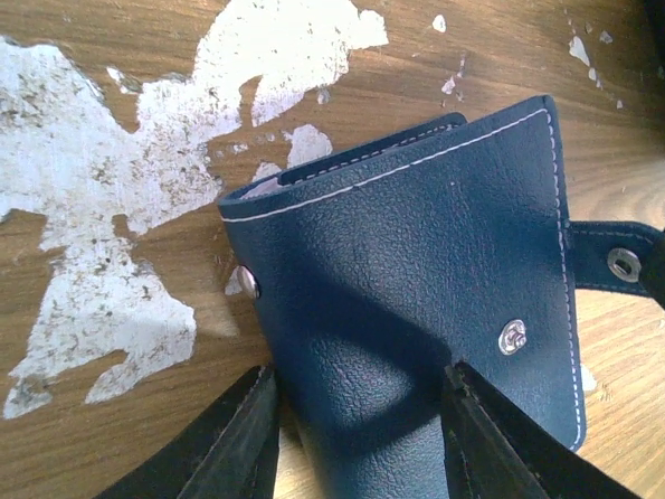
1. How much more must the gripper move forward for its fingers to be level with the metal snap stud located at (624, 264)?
2.1 cm
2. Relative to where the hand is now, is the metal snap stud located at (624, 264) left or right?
Right
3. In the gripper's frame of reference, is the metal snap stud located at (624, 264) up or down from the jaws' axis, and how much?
Up 2.0 cm
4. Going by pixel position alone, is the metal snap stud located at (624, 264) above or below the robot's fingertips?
Above
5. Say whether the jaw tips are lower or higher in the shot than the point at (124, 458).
Higher
